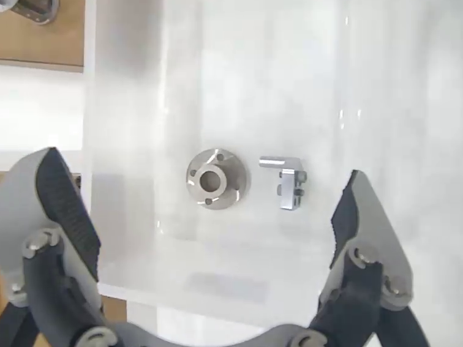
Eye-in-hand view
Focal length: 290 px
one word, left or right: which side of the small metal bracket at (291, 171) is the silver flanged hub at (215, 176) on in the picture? left
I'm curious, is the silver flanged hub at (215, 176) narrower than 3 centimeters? no
